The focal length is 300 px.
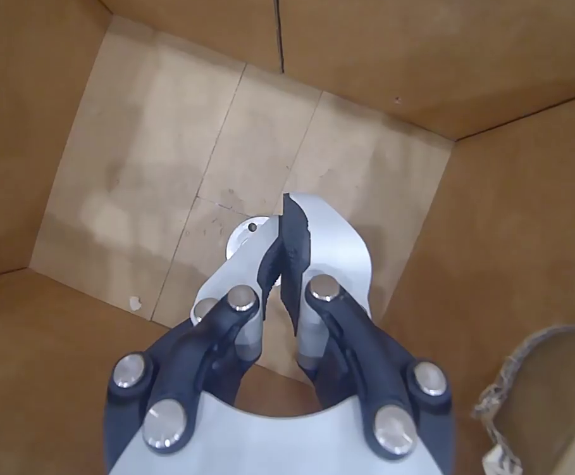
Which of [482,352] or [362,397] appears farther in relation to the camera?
[482,352]

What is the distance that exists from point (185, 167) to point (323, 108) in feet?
0.380

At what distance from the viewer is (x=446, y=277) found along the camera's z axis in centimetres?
17.8

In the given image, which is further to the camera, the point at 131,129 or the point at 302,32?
the point at 131,129

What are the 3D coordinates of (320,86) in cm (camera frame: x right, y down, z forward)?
(2.3, -11.1, 21.6)

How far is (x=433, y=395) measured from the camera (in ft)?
0.220

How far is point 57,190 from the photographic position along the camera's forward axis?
239 mm

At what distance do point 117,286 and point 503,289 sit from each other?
26.3 cm

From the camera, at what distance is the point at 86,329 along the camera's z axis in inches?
8.26

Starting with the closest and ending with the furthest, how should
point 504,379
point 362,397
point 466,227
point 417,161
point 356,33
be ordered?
1. point 362,397
2. point 504,379
3. point 356,33
4. point 466,227
5. point 417,161

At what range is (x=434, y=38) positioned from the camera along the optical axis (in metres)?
0.118

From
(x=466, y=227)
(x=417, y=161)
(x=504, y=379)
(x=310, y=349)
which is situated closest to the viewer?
(x=310, y=349)

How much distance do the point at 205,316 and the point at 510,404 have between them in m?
0.114

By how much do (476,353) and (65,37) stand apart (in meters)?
0.310

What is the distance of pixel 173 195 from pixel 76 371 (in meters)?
0.131

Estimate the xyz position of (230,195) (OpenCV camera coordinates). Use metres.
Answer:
(-0.046, -0.033, 0.235)

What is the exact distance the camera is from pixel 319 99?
0.731 ft

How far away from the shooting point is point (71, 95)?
219 mm

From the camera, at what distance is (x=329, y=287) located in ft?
0.285

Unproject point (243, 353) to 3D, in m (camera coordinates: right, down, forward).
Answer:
(-0.013, 0.033, 0.089)

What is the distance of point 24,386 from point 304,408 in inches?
6.75

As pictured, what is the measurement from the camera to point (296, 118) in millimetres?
225

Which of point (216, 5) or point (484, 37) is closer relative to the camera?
point (484, 37)
